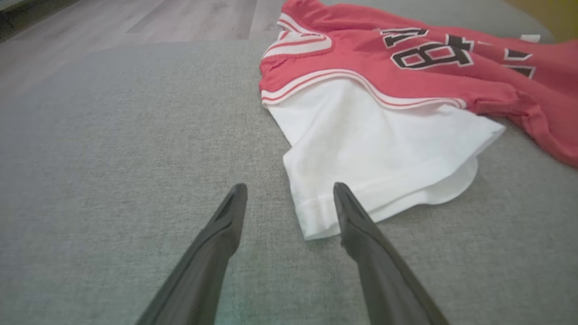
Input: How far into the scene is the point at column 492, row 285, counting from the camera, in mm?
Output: ~102 mm.
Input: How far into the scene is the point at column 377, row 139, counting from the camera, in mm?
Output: ~147 mm.
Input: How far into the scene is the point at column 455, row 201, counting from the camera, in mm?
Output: ~126 mm.
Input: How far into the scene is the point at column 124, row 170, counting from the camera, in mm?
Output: ~143 mm.
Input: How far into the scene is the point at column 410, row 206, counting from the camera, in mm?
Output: ~121 mm.
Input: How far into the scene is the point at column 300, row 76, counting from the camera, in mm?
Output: ~186 mm.
